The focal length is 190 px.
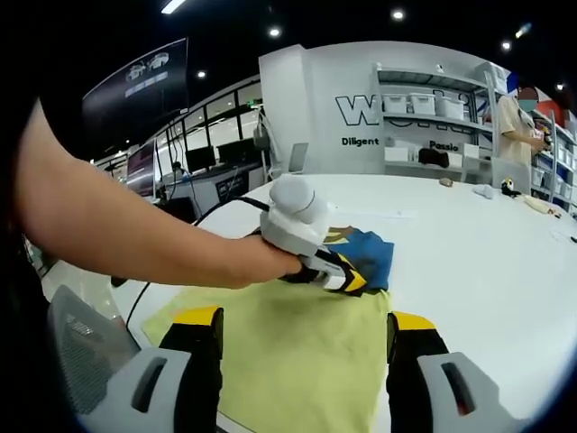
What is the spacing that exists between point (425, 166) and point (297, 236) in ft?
6.82

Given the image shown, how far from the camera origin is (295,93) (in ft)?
7.14

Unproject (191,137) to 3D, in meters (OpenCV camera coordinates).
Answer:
(-2.853, -2.362, 4.060)

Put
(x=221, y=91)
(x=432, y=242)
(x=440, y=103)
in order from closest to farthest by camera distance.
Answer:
(x=432, y=242)
(x=440, y=103)
(x=221, y=91)

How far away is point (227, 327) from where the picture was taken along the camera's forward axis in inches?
9.32

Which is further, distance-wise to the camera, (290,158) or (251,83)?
(251,83)

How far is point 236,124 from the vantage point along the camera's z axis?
347.2cm

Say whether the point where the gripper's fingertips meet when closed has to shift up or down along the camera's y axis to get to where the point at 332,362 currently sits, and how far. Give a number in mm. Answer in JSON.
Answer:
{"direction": "down", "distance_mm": 100}

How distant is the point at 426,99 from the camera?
4.310ft

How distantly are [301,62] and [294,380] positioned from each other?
3.01m

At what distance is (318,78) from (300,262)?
2.93 m

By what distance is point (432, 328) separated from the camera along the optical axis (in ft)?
0.23

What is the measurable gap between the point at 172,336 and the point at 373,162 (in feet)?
9.13

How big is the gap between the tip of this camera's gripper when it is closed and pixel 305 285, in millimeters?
181

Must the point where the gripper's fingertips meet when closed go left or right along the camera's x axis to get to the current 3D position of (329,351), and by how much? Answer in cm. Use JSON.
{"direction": "right", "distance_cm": 2.5}

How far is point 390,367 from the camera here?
0.07 metres

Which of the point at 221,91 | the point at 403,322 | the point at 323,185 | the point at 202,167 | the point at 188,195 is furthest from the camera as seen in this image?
the point at 221,91

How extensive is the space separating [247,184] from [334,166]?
4.184 ft

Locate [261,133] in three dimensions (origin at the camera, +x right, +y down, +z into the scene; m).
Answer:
(-0.537, -1.329, 2.468)

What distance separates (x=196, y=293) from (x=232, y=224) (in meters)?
0.32

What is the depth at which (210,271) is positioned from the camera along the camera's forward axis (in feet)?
0.54

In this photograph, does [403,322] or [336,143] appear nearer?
[403,322]

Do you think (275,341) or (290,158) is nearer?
(275,341)

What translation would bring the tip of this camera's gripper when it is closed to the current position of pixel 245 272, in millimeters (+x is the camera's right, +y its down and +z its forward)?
(-65, -9, 53)

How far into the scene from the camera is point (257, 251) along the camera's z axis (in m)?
0.19

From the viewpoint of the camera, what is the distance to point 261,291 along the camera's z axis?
11.87 inches

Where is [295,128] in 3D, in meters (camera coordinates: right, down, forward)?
(-0.058, -1.363, 2.401)
